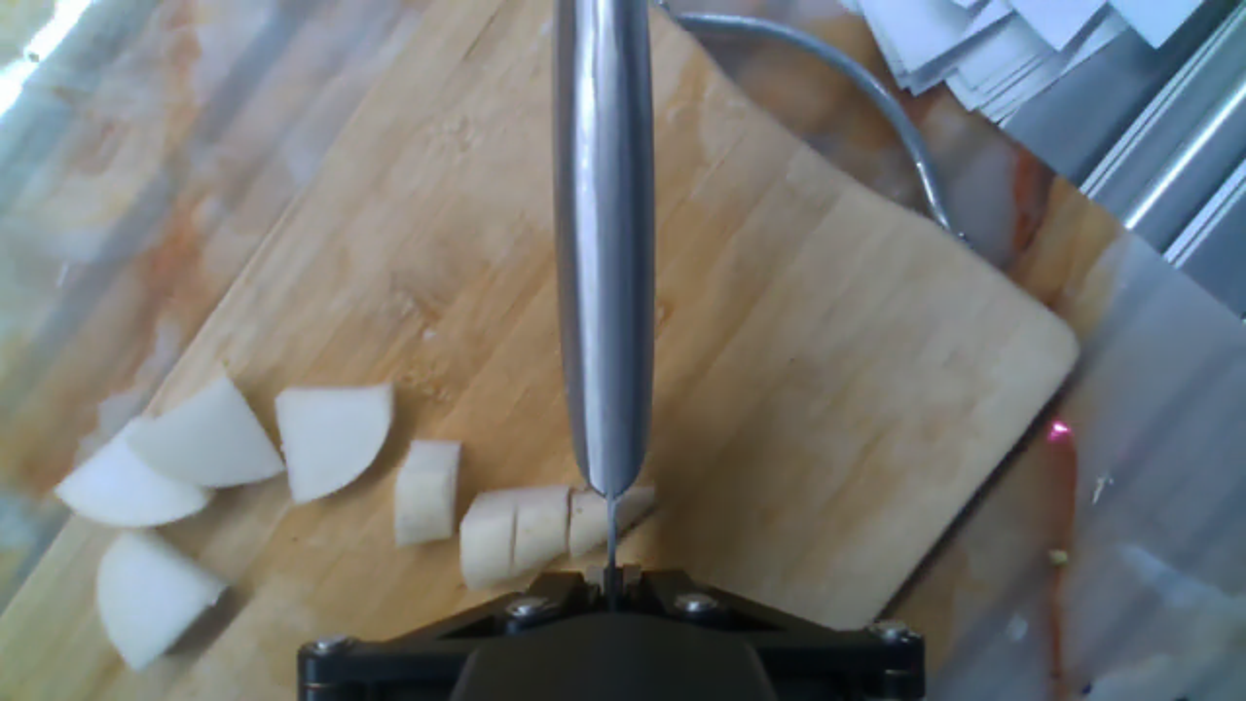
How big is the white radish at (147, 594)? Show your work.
Real size ≈ 3.4 cm
Endpoints: (107, 551), (183, 631)
Size in the image = sqrt((183 - 107)^2 + (631 - 551)^2) = 110 px
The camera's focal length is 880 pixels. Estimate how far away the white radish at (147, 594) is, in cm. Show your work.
Depth = focal length * real size / size in the image = 880 * 3.4 / 110 = 27.2 cm
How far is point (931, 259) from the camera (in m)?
0.287
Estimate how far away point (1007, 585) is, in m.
0.317
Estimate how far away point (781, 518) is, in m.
0.295
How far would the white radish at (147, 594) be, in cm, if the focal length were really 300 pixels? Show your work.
Depth = focal length * real size / size in the image = 300 * 3.4 / 110 = 9.3 cm
